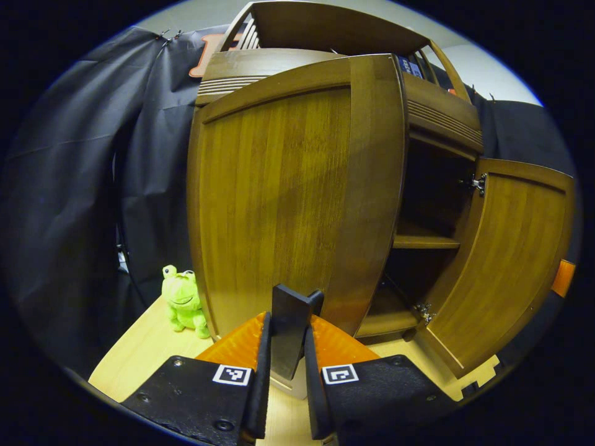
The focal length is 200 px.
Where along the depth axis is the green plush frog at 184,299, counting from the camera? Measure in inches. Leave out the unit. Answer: 7
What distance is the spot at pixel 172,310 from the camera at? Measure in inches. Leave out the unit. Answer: 7
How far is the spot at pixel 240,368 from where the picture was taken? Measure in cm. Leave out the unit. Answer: 6
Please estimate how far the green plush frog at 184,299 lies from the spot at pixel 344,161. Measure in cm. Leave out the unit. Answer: 21
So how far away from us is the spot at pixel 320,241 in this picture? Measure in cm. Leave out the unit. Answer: 10
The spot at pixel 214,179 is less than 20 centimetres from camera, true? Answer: Yes
